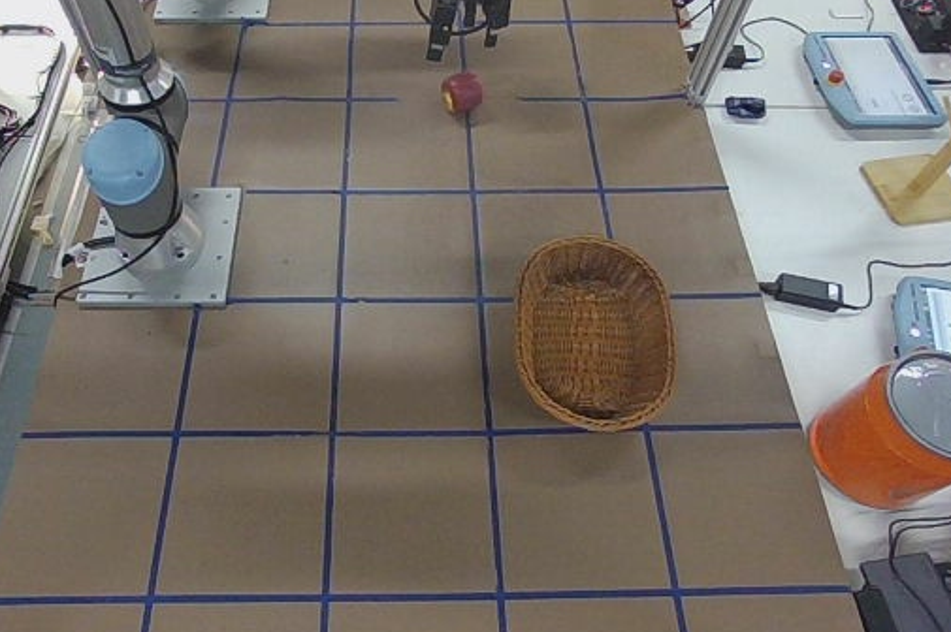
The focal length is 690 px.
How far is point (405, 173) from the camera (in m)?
1.324
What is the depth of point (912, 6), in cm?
166.7
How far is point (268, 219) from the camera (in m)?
1.271
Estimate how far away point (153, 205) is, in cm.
107.3
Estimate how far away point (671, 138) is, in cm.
136.4
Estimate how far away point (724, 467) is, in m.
1.031
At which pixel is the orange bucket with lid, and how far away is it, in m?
(921, 427), 0.919 m
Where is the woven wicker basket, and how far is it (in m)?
(596, 333), 1.126 m
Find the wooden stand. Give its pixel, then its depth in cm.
(921, 189), 136.6 cm
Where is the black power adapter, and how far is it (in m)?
(786, 286), 1.263 m
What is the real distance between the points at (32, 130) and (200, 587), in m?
1.939
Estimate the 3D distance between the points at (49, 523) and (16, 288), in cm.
138.0
